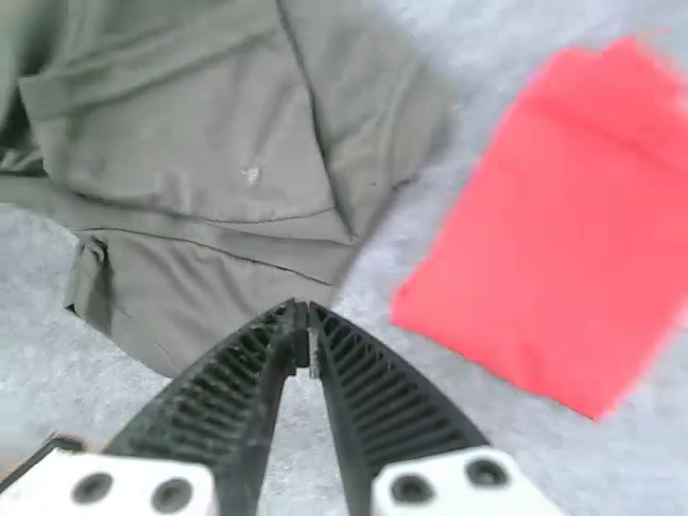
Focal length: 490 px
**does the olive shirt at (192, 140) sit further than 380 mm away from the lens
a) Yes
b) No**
b

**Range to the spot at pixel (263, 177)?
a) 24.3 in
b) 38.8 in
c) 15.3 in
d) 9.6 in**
d

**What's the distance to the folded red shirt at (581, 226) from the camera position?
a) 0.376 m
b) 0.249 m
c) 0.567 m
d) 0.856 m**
b

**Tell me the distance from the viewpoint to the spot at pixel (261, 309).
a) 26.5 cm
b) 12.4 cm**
a

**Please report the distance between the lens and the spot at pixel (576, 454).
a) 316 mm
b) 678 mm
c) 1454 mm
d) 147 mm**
a

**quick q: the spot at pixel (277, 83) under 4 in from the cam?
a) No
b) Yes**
a

